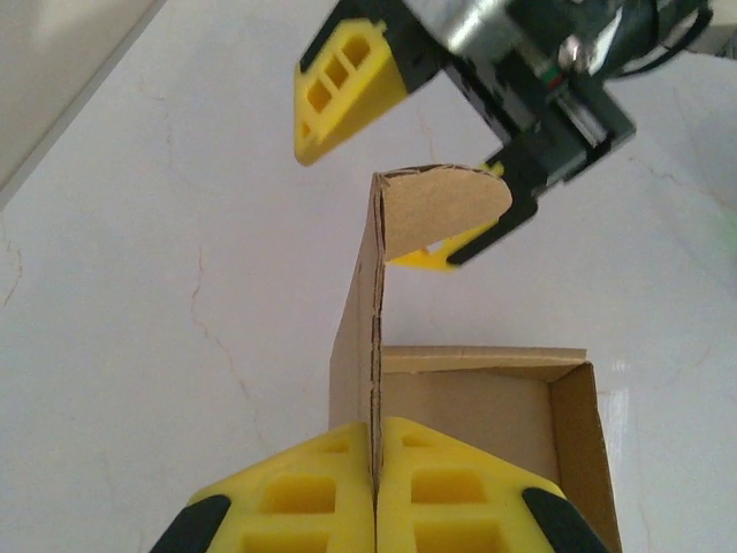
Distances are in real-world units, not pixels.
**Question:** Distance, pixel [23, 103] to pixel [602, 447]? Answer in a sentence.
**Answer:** The distance separating pixel [23, 103] and pixel [602, 447] is roughly 61.9 centimetres.

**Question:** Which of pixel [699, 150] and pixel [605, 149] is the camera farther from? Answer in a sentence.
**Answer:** Of pixel [699, 150] and pixel [605, 149], the camera is farther from pixel [699, 150].

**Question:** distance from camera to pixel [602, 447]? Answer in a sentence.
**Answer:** From where the picture was taken, pixel [602, 447] is about 27.5 centimetres away.

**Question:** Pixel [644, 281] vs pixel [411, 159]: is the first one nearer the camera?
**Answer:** Yes.

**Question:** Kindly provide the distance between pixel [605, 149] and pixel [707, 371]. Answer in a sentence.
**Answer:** Pixel [707, 371] lies at a distance from pixel [605, 149] of about 31.7 centimetres.

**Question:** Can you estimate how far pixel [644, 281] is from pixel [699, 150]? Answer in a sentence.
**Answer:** Between pixel [699, 150] and pixel [644, 281], the distance is 17.6 centimetres.

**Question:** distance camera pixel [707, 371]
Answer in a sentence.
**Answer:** In this image, the depth of pixel [707, 371] is roughly 36.5 centimetres.

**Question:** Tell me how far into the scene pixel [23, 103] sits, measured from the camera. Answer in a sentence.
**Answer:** The photo places pixel [23, 103] at a depth of 47.6 centimetres.

